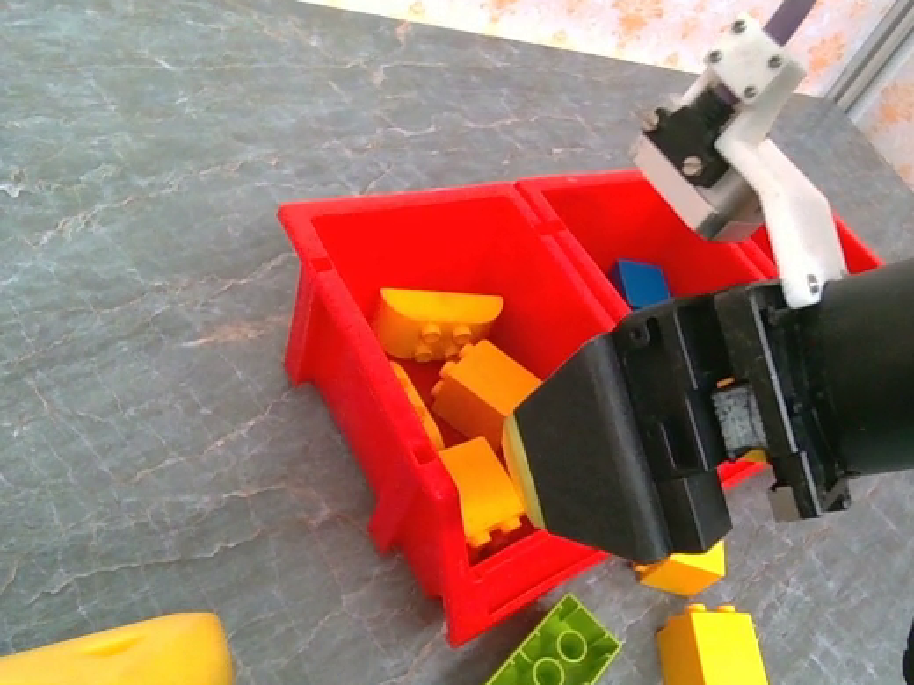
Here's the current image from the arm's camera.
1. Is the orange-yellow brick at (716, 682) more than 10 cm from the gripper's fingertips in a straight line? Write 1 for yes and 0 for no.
1
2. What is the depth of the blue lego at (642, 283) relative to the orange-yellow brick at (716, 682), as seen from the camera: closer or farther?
Farther.
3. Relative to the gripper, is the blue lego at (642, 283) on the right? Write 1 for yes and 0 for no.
1
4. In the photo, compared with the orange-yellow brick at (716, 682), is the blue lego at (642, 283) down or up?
Up.
